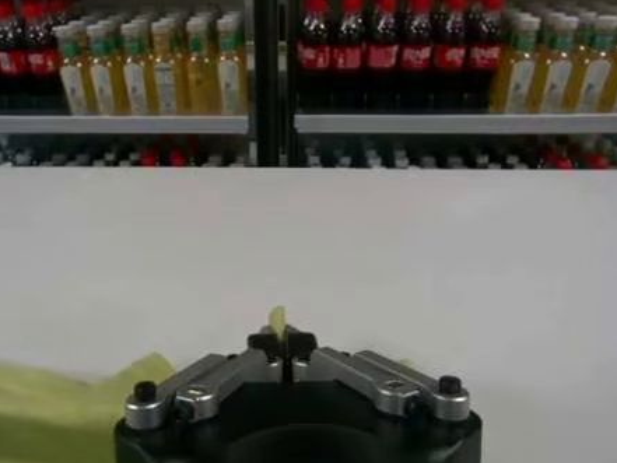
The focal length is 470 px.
Looking through the camera, pixel (339, 161) is about 121.7 centimeters away.
In the real scene, pixel (339, 161) and pixel (18, 368) are separated by 101.5 centimeters, point to point.
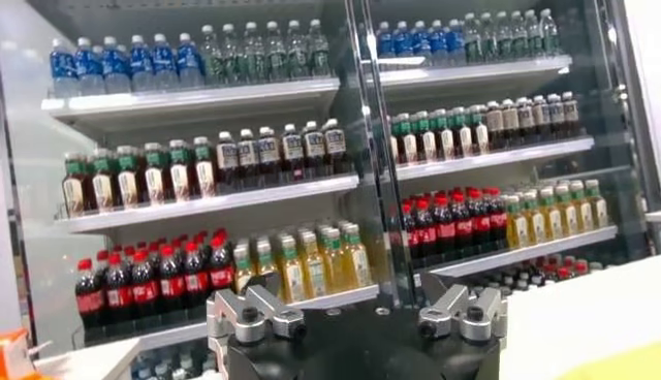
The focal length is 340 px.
Looking through the camera, pixel (642, 119) is about 118.0 centimeters away.
In the real scene, pixel (534, 195) and pixel (439, 57) are separated by 62.1 centimeters, point to point.
